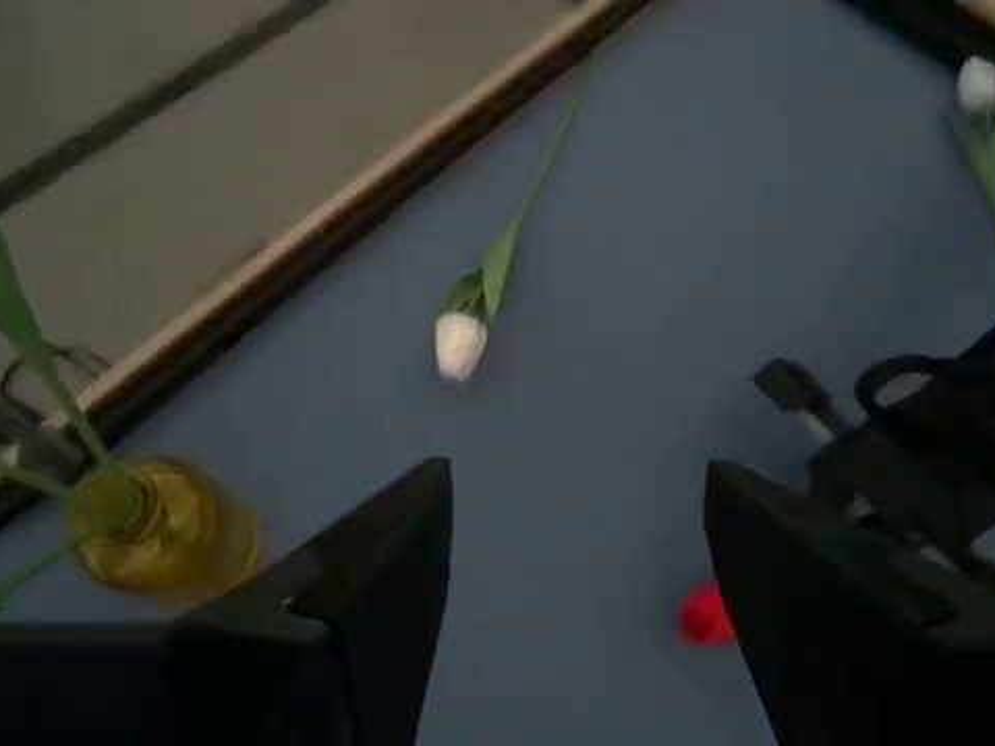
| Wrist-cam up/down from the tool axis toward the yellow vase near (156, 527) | Down. |
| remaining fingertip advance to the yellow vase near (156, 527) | 15.5 cm. |
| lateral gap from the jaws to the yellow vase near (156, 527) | Left: 17.3 cm. |
